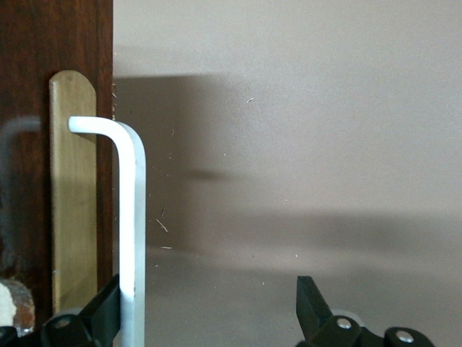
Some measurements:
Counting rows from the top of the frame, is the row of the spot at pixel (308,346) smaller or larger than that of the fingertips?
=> The row number is larger for the spot at pixel (308,346).
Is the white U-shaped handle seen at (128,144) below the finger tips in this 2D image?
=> No.
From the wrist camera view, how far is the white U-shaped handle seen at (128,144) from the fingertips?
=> That's about 9.4 cm.
